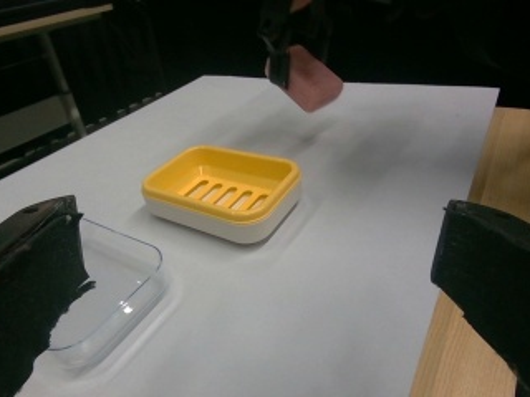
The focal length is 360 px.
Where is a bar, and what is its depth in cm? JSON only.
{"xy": [310, 80], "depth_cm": 37.9}
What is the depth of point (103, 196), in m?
0.393
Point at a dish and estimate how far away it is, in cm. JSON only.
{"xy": [270, 212], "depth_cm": 28.2}
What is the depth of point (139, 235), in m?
0.323
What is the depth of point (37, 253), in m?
0.072
